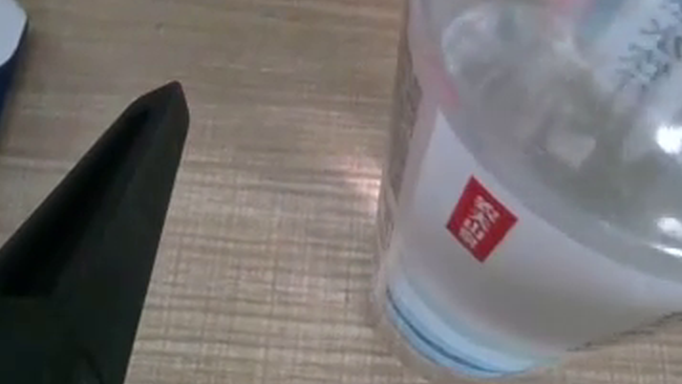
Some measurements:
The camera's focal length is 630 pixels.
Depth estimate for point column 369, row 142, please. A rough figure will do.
233 millimetres
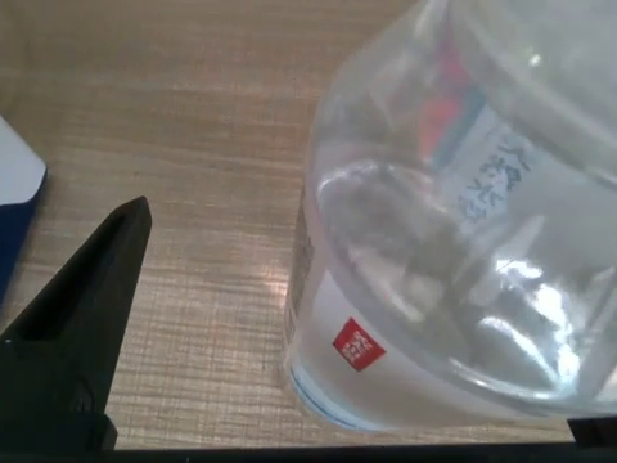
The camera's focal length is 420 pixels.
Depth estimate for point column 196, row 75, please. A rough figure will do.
279 millimetres
